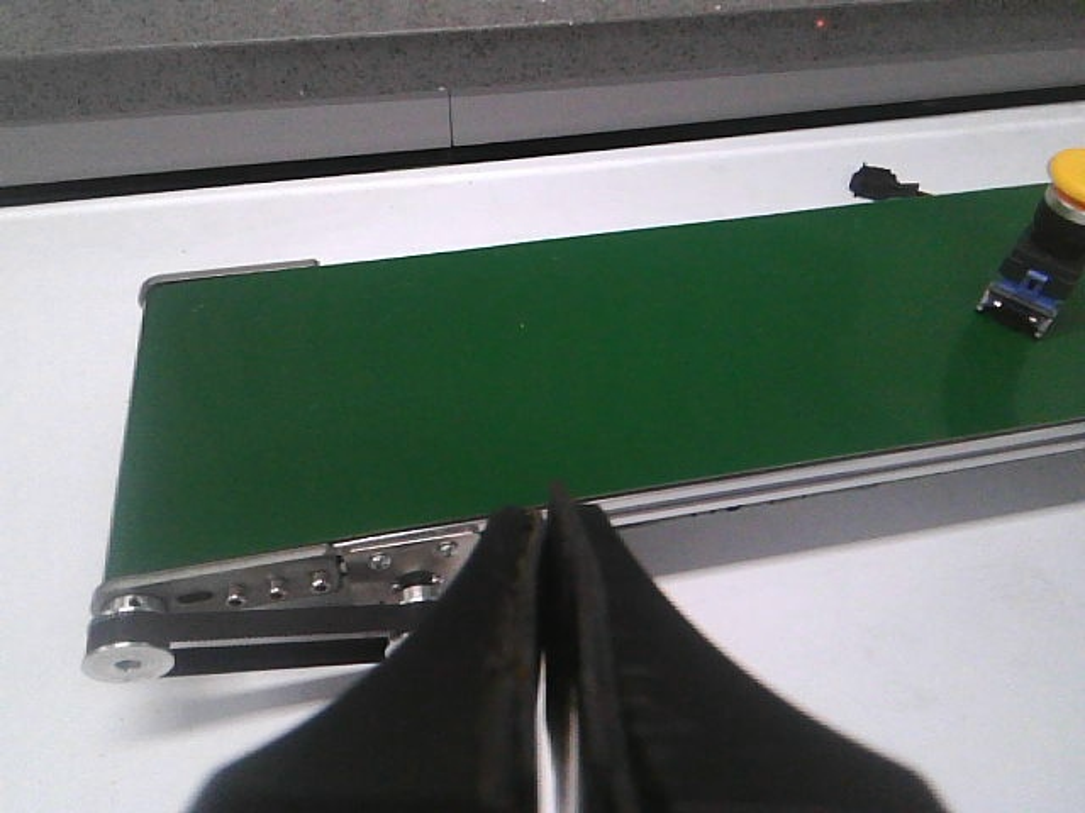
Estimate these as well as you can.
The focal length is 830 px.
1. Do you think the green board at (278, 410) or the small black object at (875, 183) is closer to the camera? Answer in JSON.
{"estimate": "green board"}
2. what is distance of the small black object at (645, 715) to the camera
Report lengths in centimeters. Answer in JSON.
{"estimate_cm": 6.7}
